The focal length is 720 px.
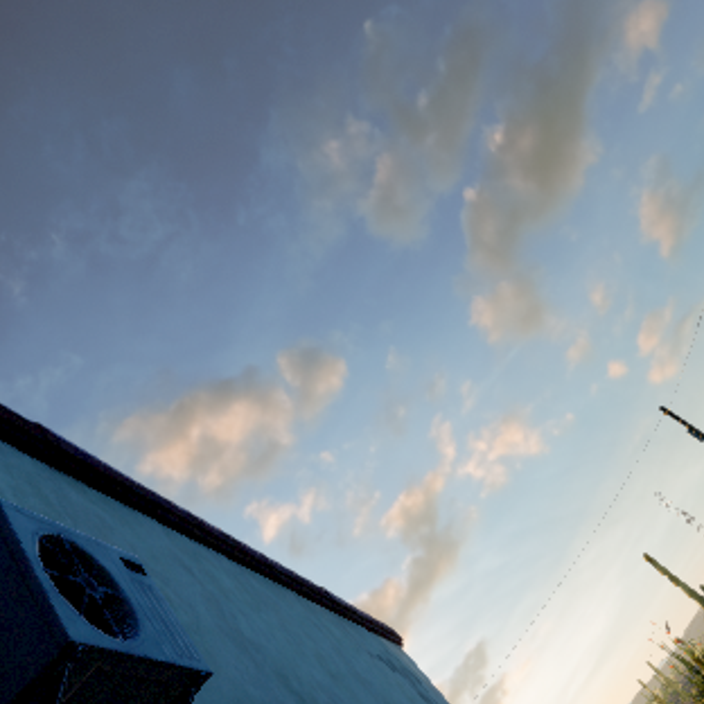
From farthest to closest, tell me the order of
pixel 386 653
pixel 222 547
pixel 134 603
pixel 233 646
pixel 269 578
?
pixel 386 653 > pixel 269 578 > pixel 222 547 > pixel 233 646 > pixel 134 603

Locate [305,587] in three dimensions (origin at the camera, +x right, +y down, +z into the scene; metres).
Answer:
(-0.51, 2.40, 7.83)

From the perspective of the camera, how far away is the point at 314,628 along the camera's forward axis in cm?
694

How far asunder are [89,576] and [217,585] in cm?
303

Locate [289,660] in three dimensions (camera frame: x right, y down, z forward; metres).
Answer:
(-0.46, 2.13, 5.35)

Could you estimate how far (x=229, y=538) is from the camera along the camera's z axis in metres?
6.44

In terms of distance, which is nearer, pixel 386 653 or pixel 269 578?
pixel 269 578

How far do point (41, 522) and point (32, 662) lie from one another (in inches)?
19.9

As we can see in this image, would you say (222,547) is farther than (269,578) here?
No

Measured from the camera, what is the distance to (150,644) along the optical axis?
2.26m

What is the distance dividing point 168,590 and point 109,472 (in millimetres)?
956

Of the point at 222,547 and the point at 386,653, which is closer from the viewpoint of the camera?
the point at 222,547

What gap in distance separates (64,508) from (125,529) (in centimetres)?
67

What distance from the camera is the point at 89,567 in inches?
95.0

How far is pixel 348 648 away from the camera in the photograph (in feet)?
24.7

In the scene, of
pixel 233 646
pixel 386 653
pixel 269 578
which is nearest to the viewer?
pixel 233 646

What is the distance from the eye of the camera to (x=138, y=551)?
4.42 m

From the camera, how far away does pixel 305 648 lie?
6.02 meters

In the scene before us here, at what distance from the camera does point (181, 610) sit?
13.9 ft

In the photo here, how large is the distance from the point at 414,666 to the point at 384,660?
1.85m

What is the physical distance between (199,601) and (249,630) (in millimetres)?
580

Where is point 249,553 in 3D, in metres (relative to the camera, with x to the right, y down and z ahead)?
(-0.93, 1.75, 6.64)

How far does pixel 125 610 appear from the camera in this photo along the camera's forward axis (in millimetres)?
2373
